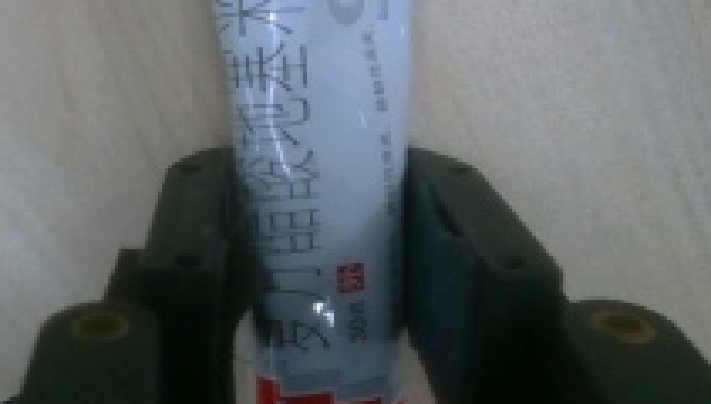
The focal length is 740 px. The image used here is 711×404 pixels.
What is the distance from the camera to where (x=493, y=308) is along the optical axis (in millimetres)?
73

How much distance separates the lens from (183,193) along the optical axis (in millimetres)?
83

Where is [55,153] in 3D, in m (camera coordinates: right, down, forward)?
(-0.047, -0.008, 0.109)

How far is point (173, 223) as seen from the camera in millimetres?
77

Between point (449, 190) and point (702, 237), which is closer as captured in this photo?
point (449, 190)

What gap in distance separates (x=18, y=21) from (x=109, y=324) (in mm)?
59

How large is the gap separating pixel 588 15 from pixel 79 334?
0.291 ft

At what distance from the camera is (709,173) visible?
0.127 meters

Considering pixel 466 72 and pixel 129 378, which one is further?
pixel 466 72

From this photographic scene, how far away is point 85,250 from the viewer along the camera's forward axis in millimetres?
115

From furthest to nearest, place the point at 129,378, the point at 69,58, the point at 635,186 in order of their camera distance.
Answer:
the point at 635,186
the point at 69,58
the point at 129,378

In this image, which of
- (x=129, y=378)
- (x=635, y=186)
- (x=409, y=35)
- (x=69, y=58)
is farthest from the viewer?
(x=635, y=186)

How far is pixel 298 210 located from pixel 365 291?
0.043ft

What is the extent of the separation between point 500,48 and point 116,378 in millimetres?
79

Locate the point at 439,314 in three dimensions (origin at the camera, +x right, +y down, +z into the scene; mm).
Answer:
(9, 12, 83)

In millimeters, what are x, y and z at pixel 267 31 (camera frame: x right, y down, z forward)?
(-9, -18, 77)

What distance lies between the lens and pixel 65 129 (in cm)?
10.9

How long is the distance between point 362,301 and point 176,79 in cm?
4.6

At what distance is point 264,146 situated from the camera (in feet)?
0.267

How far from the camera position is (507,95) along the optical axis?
0.386 feet

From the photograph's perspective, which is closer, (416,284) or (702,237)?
(416,284)

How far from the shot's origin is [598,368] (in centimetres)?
6.6
